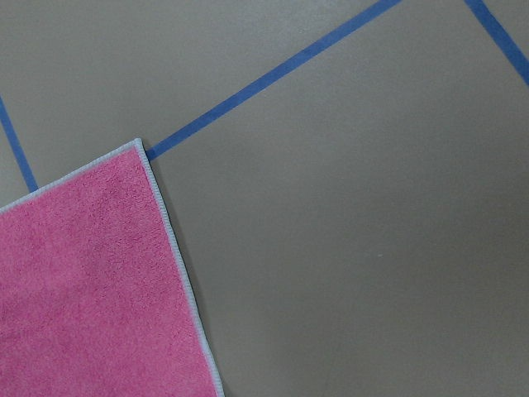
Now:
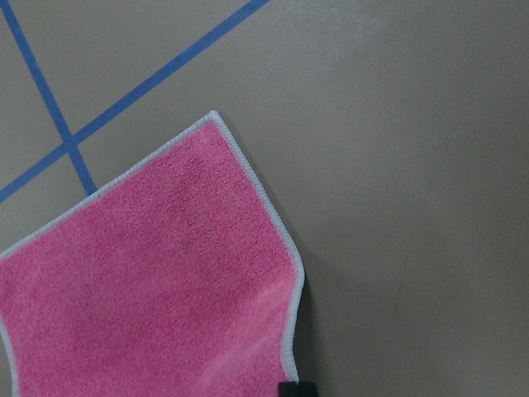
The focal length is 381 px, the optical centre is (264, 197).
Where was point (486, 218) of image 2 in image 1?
[402, 330]
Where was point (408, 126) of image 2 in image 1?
[343, 240]
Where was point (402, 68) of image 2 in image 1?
[341, 187]
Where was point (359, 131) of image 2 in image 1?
[301, 240]
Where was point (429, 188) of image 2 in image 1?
[356, 298]
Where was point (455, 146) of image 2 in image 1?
[381, 263]
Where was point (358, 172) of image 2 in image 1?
[298, 277]
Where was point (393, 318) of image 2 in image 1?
out of view
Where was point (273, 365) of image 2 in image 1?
out of view
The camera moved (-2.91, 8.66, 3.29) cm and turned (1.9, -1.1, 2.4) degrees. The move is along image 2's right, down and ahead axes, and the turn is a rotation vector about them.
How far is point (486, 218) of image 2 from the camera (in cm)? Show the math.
Match in image 1: (402, 330)
Lens distortion: small
Corrected for the turn = (402, 330) rotated by (-1.9, 1.1, -2.4) degrees = (418, 339)
Shift in y = 339 − 218 = 121 px
Pixels from centre = 339 − 197 = 142 px
Depth = (focal length × move down − pixels from centre × move ahead) ÷ shift = (381 × 8.66 − 142 × 3.29) ÷ 121 = (3299.46 − 467.18) ÷ 121 = 2832.28 ÷ 121 = 23.4 cm
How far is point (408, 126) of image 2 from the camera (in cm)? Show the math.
Match in image 1: (343, 240)
Lens distortion: small
Corrected for the turn = (343, 240) rotated by (-1.9, 1.1, -2.4) degrees = (353, 250)
Shift in y = 250 − 126 = 124 px
Pixels from centre = 250 − 197 = 53 px
Depth = (focal length × move down − pixels from centre × move ahead) ÷ shift = (381 × 8.66 − 53 × 3.29) ÷ 124 = (3299.46 − 174.37) ÷ 124 = 3125.09 ÷ 124 = 25.2 cm
